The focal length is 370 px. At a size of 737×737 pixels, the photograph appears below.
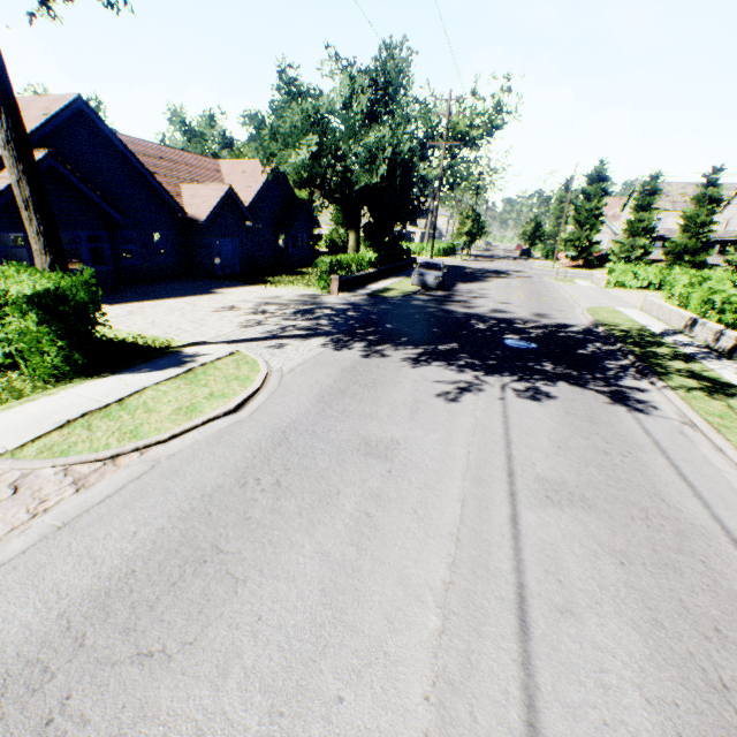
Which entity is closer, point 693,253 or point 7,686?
point 7,686

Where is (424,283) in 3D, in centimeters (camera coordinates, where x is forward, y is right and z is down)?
(2272, 344, -522)

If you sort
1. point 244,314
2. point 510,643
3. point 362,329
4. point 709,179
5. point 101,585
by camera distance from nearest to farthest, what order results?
point 510,643
point 101,585
point 362,329
point 244,314
point 709,179

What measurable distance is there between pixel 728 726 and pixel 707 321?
52.7 feet

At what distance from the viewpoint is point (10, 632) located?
3168mm

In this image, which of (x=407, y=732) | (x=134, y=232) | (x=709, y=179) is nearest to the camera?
(x=407, y=732)

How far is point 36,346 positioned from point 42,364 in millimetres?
650

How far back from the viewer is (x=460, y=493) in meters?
5.23

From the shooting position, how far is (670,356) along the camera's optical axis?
12062mm

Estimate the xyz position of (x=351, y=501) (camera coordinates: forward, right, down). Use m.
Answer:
(4.95, -0.22, 1.78)

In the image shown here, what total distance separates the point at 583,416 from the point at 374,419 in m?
4.48

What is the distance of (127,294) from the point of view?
16641 mm

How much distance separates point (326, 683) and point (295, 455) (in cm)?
321

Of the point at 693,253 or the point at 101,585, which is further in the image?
the point at 693,253

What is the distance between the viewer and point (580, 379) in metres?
9.87

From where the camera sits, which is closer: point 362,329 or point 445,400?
point 445,400

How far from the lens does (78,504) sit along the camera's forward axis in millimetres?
4586

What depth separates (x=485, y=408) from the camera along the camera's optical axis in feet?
25.7

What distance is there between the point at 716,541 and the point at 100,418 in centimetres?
931

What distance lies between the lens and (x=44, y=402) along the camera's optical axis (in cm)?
679

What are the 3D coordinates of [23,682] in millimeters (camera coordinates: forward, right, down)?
(2848, -2665, 2425)

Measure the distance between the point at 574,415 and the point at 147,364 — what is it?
973cm

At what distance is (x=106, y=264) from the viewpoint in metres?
17.8
